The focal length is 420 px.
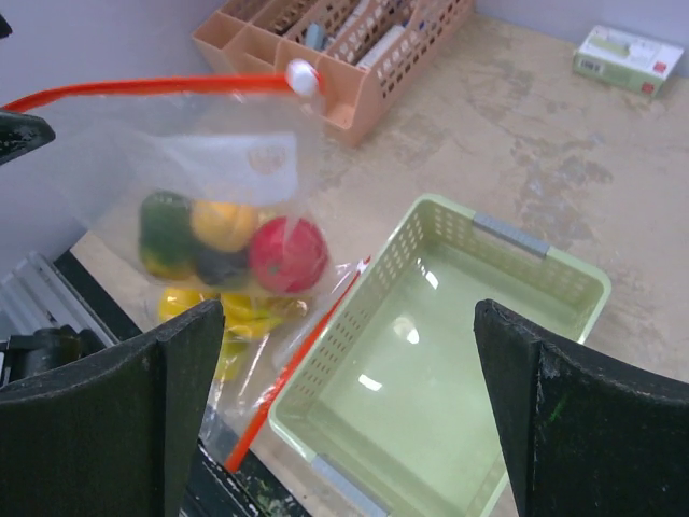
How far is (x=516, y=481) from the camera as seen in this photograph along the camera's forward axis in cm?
11.4

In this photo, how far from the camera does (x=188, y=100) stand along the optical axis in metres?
0.26

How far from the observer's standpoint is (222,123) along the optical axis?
26.2 cm

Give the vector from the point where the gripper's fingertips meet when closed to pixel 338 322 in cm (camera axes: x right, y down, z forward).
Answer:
(-1.2, 4.4, 28.4)

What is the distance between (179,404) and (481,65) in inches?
25.94

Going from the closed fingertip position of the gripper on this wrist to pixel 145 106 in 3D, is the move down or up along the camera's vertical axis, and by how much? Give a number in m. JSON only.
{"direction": "up", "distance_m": 0.114}

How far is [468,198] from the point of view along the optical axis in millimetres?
542

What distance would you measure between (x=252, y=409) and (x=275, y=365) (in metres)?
0.06

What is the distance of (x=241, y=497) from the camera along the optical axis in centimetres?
45.9

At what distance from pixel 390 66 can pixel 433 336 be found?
1.220ft

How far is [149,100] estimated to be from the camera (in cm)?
25.7

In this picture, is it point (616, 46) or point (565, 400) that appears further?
point (616, 46)

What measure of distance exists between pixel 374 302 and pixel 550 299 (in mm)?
194

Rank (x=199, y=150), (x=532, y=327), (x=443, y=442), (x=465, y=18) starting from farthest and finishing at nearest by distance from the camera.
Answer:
(x=465, y=18) > (x=443, y=442) > (x=199, y=150) > (x=532, y=327)

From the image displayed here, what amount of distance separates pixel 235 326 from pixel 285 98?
0.30 m

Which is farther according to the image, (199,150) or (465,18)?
(465,18)

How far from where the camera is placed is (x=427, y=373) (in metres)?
0.47

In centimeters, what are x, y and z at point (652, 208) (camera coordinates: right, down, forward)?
(34.9, -6.5, 48.4)

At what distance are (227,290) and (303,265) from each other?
85mm

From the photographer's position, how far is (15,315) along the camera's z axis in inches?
25.05

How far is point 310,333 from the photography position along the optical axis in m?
0.49

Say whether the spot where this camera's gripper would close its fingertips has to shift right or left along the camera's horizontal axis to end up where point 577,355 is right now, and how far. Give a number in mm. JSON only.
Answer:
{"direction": "right", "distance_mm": 51}

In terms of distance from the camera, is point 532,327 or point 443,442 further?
point 443,442

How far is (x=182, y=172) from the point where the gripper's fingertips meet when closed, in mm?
200

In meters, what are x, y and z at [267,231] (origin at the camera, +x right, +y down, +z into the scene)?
(-0.074, -0.029, 0.370)

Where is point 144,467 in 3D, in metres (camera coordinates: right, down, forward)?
(-0.046, 0.045, 0.093)

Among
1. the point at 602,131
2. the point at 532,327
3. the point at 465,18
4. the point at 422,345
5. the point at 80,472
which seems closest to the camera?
the point at 80,472
